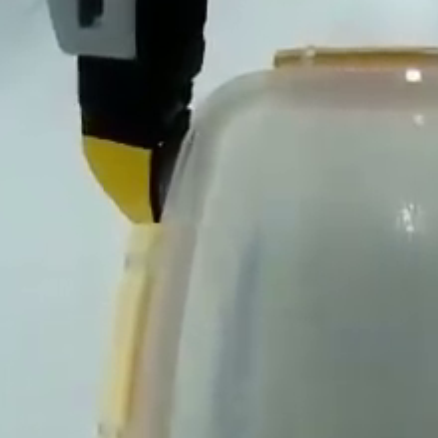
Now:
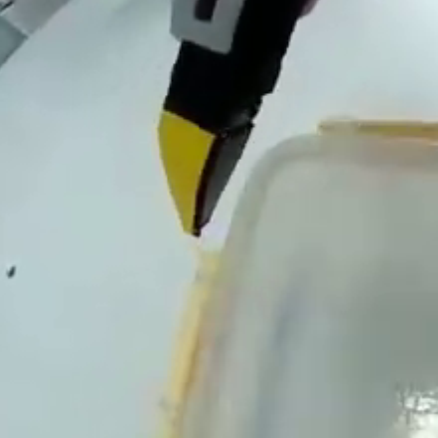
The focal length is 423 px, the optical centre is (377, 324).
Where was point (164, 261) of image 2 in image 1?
[106, 242]
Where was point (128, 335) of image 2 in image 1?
[75, 332]
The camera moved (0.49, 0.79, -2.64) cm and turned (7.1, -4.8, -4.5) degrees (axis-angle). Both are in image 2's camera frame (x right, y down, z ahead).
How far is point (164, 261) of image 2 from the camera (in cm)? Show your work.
Same point in image 1: (106, 242)
Lens distortion: too large to triangulate
Depth ≈ 21.7 cm
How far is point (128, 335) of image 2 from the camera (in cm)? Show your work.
Same point in image 1: (75, 332)
Lens distortion: too large to triangulate
Depth ≈ 20.1 cm
